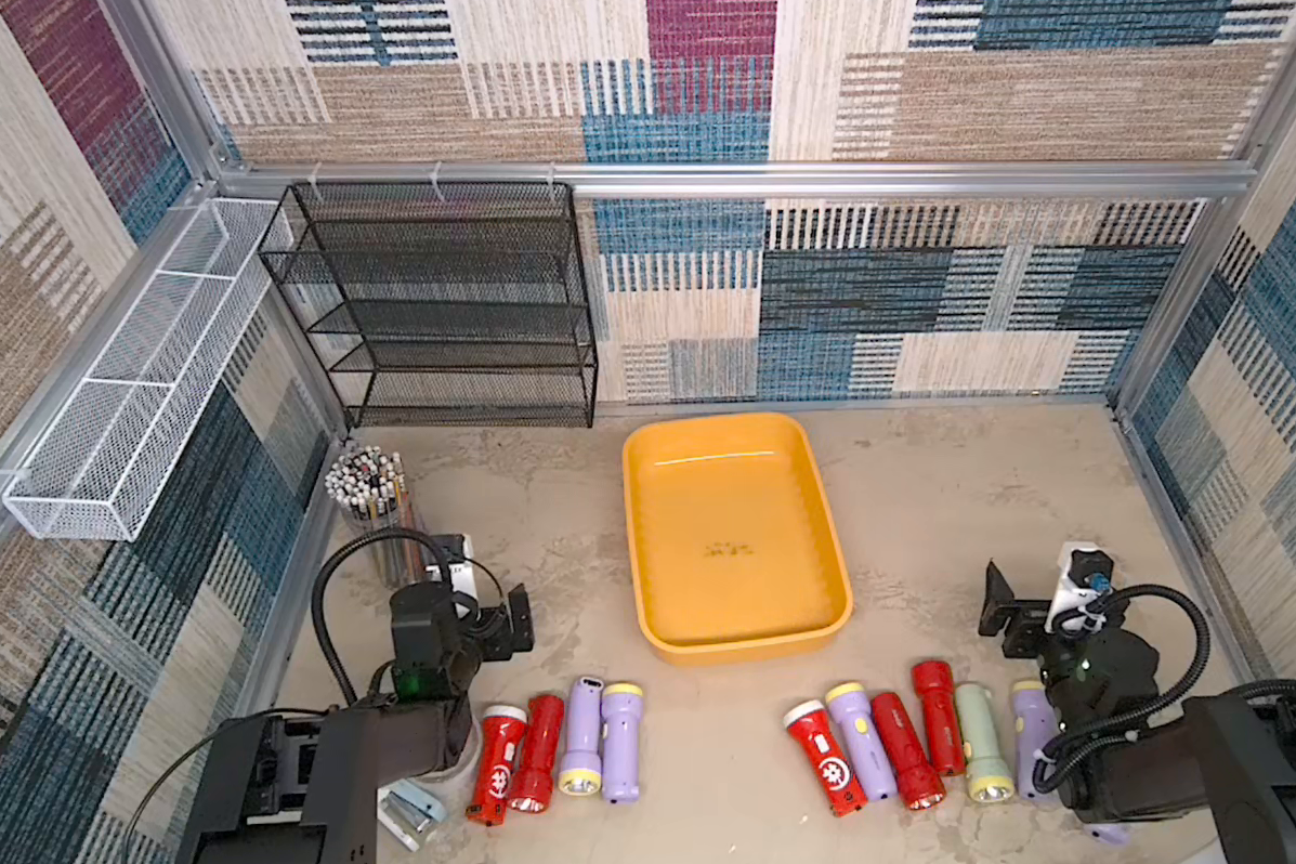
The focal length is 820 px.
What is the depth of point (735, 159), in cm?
96.4
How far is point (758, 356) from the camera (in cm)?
120.5
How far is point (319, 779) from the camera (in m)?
0.477
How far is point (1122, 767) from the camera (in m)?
0.667
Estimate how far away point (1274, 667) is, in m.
0.961
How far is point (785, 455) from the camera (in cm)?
112.4
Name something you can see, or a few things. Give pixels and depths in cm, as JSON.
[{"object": "black mesh shelf rack", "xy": [430, 305], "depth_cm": 111.7}]
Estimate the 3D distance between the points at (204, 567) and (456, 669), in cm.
37.7
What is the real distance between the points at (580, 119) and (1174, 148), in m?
0.691
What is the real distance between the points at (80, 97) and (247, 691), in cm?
65.8
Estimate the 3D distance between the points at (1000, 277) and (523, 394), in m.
0.701
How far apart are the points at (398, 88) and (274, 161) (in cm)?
19.0
